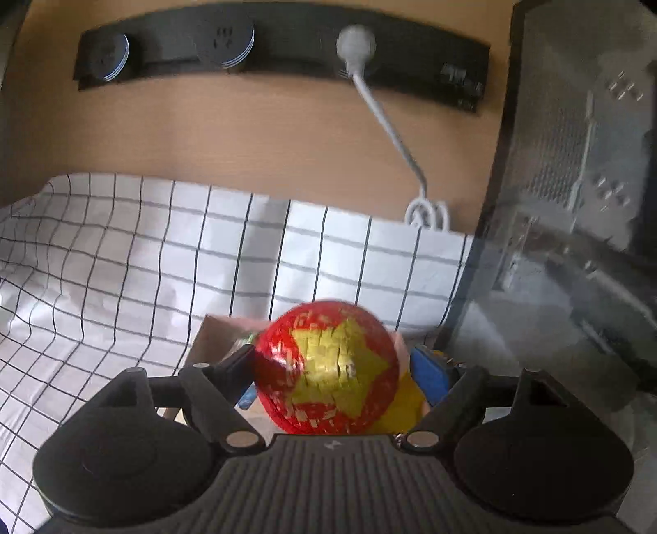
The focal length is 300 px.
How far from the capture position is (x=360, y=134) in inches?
10.89

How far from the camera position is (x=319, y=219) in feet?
0.974

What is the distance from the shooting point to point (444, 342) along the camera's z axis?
11.56 inches

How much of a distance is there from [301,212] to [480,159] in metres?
0.202

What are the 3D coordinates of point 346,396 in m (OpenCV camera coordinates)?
(0.006, 0.045, 0.108)

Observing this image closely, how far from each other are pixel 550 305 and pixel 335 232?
0.660ft

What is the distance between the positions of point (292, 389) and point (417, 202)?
9.03 inches

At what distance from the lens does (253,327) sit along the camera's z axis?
0.909 ft

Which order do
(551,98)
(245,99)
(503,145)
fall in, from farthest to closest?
1. (245,99)
2. (503,145)
3. (551,98)

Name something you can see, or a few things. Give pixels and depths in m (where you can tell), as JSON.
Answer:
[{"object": "black power strip", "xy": [279, 45], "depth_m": 0.226}, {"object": "box", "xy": [214, 333], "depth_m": 0.264}, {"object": "yellow star", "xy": [329, 370], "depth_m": 0.110}, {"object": "white cable", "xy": [394, 132]}]

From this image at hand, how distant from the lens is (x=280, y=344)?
11.8cm

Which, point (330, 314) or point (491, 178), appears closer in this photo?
point (330, 314)

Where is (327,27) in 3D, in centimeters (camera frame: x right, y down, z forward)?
(-0.4, -23.5, 21.6)

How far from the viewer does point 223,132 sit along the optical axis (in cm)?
27.5

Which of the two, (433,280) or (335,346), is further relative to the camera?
(433,280)

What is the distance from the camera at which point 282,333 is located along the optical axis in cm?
12.0

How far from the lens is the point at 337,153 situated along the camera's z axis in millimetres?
284

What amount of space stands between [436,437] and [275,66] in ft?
1.029
